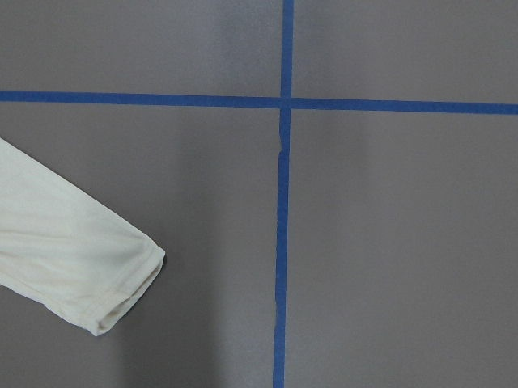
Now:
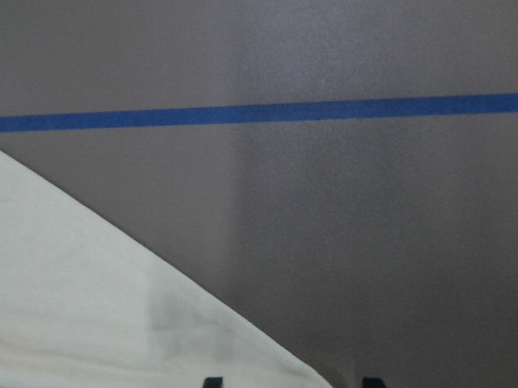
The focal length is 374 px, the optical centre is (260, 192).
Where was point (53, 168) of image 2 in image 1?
out of view
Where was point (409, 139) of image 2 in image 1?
[207, 119]
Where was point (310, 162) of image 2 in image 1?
[153, 130]
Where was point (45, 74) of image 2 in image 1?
out of view
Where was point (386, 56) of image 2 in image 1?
[199, 69]
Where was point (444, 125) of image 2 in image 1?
[226, 112]
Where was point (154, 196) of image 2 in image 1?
[63, 145]
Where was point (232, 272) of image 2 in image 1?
[109, 189]
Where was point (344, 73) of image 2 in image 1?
[175, 77]
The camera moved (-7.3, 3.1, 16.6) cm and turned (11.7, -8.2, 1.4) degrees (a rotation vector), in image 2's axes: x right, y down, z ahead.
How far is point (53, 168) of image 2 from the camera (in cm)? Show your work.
Match in image 1: out of view, so can't triangulate
Estimated depth ≈ 20.9 cm
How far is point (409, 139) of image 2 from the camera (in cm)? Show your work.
Match in image 1: (207, 119)
Lens distortion: small
With the camera's turn undone = (207, 119) rotated by (-11.7, 8.2, -1.4) degrees = (261, 197)
Parallax in x = 261 − 409 = -148 px
Pixels from centre = 261 − 260 = 1 px
Depth = (focal length × move right − pixels from centre × move ahead) ÷ parallax = (374 × (-7.3) − 1 × 16.6) ÷ (-148) = (-2730.2 − 16.6) ÷ (-148) = -2746.8 ÷ (-148) = 18.6 cm
